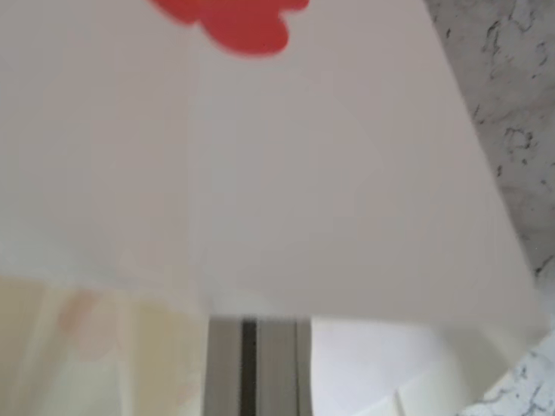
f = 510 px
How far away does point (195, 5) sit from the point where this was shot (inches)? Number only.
3.6
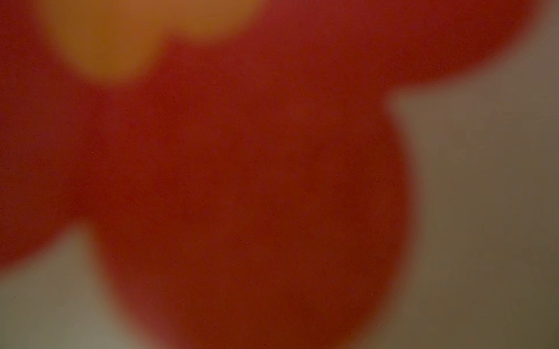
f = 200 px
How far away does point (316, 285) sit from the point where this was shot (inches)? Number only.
0.9
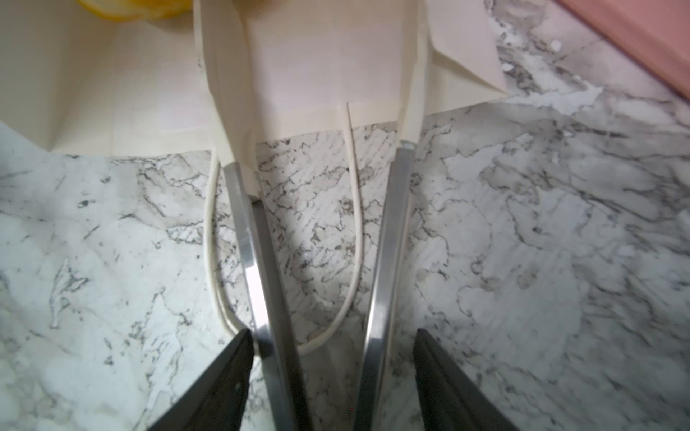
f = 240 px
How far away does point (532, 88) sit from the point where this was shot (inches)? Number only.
4.3
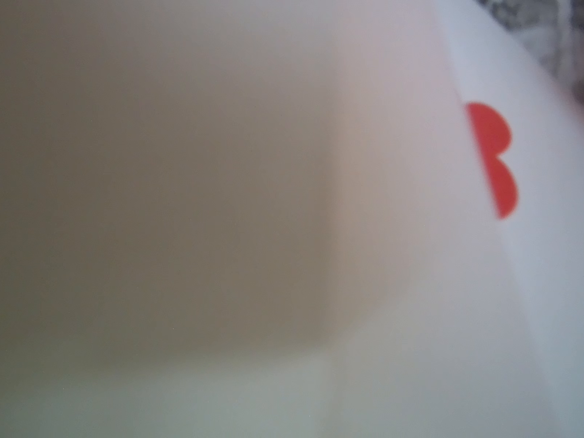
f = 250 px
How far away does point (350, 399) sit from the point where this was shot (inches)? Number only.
2.7
